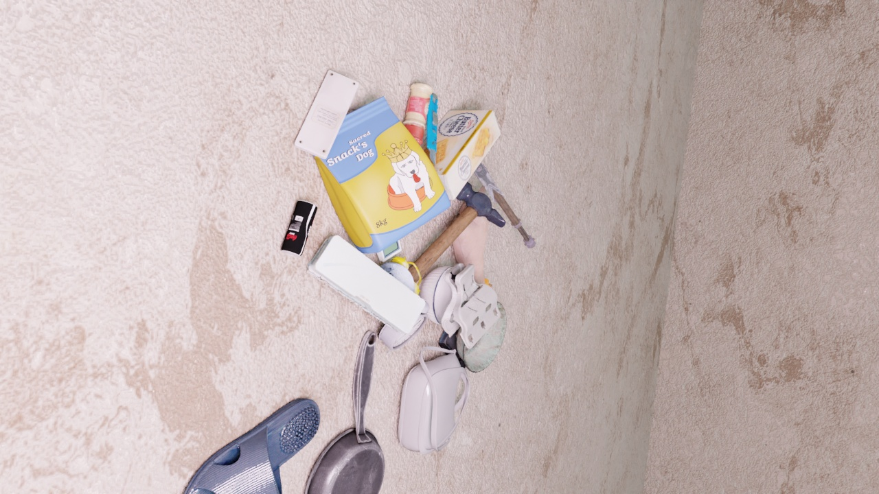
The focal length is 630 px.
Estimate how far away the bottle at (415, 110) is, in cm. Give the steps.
Endpoints: (427, 84), (417, 142)
True span: about 10.5 cm
Span in pixels = sqrt((427 - 417)^2 + (142 - 84)^2) = 59 px
Depth = focal length * true span / span in pixels = 630 * 10.5 / 59 = 112.1 cm
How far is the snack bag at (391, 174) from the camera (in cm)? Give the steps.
Endpoints: (345, 116), (416, 229)
True span: about 21.0 cm
Span in pixels = sqrt((416 - 345)^2 + (229 - 116)^2) = 133 px
Depth = focal length * true span / span in pixels = 630 * 21.0 / 133 = 99.5 cm
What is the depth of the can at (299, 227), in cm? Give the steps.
Endpoints: (308, 201), (290, 252)
True span: about 7.9 cm
Span in pixels = sqrt((308 - 290)^2 + (252 - 201)^2) = 54 px
Depth = focal length * true span / span in pixels = 630 * 7.9 / 54 = 92.2 cm
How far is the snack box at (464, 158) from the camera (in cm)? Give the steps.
Endpoints: (493, 110), (442, 184)
True span: about 16.6 cm
Span in pixels = sqrt((493 - 442)^2 + (184 - 110)^2) = 90 px
Depth = focal length * true span / span in pixels = 630 * 16.6 / 90 = 116.2 cm
